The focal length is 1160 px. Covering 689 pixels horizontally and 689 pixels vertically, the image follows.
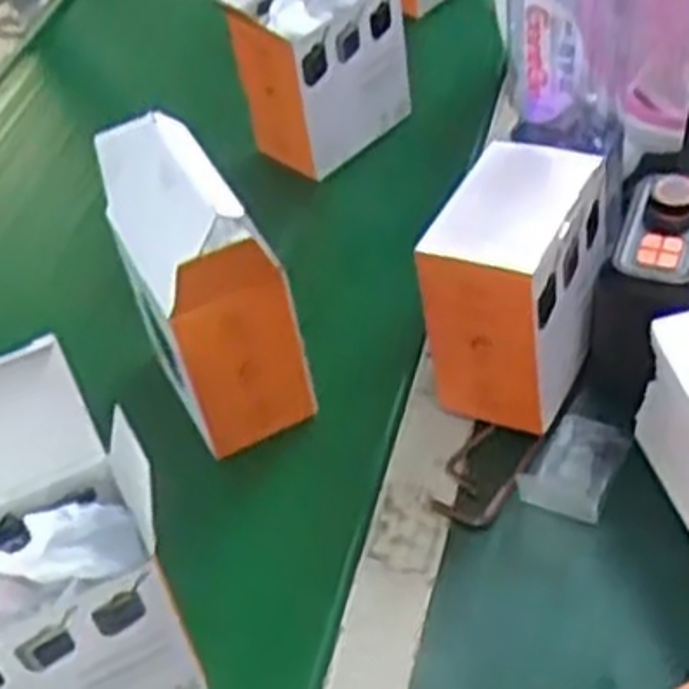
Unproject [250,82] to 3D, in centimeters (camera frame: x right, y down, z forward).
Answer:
(-6.1, -17.2, 76.8)

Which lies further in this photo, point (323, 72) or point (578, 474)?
point (323, 72)

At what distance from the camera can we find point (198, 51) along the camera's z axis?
109.3 centimetres

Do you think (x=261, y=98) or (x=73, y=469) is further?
(x=261, y=98)

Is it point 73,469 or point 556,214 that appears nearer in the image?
point 73,469

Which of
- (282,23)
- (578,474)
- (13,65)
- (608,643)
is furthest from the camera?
(13,65)

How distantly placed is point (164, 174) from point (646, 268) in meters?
0.241

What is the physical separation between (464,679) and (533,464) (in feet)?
0.412

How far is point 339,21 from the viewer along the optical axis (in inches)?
29.13

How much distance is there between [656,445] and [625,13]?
26.7cm

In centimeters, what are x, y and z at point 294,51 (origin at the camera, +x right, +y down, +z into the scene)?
(-3.1, -18.4, 73.5)

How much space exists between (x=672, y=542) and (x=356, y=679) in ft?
0.553

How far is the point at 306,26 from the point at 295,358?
0.244m

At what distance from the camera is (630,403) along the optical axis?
613 mm

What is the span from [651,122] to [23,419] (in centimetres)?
43.1

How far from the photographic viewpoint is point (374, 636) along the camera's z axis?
1.782ft

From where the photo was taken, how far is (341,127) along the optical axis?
0.780 metres

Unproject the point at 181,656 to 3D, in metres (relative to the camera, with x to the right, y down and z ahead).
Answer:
(-0.073, 0.139, 0.517)

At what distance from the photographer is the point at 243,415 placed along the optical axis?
0.616m

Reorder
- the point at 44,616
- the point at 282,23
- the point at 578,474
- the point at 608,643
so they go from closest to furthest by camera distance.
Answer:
the point at 44,616 → the point at 608,643 → the point at 578,474 → the point at 282,23

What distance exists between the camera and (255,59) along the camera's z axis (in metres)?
0.750

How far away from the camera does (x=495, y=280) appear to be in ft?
1.784

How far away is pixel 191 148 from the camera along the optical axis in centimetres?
57.2
